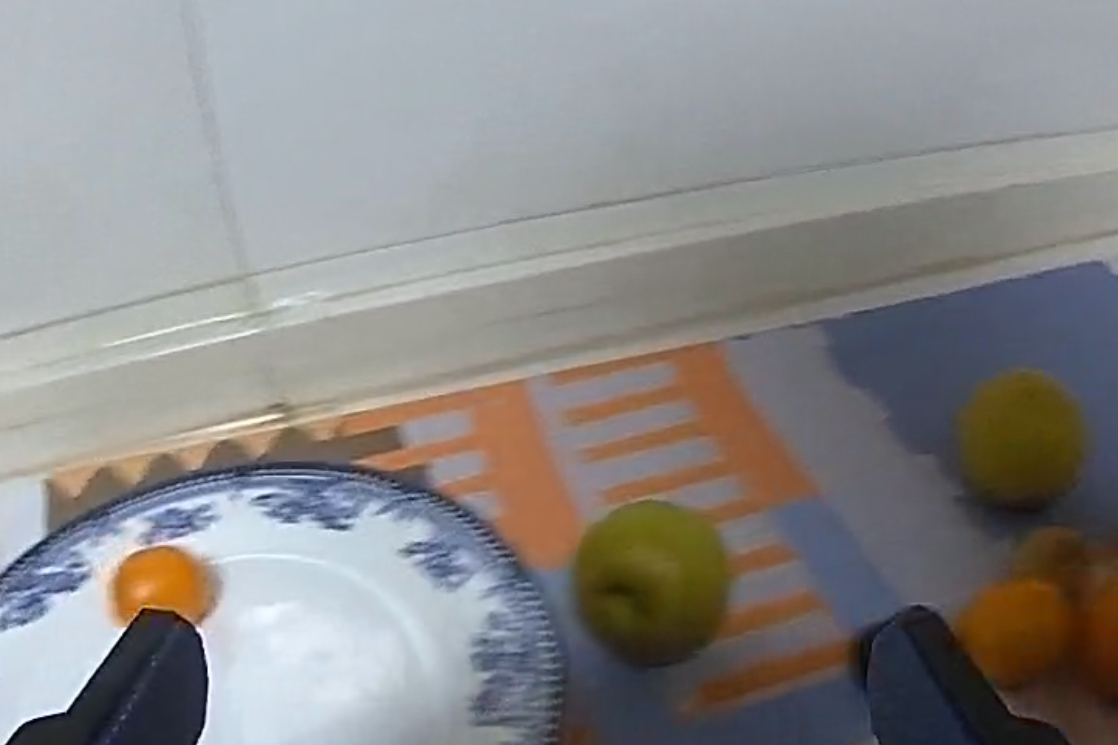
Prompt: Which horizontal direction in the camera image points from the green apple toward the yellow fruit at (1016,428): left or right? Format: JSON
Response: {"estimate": "right"}

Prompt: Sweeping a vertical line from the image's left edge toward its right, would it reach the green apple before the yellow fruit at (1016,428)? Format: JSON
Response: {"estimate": "yes"}

